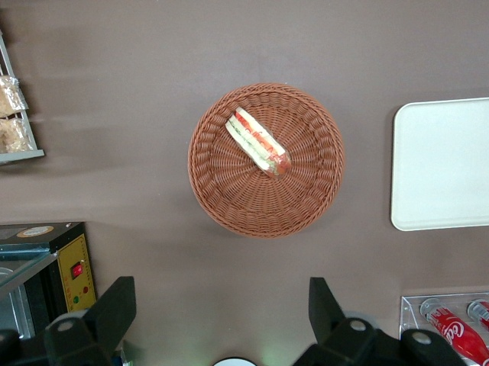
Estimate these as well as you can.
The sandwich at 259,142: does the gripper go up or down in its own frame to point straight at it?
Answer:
Up
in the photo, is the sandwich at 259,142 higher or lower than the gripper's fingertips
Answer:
Higher
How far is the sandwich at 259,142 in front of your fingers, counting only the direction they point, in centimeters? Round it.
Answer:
35 cm
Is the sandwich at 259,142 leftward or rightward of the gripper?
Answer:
Right
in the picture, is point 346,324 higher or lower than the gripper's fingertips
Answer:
Lower
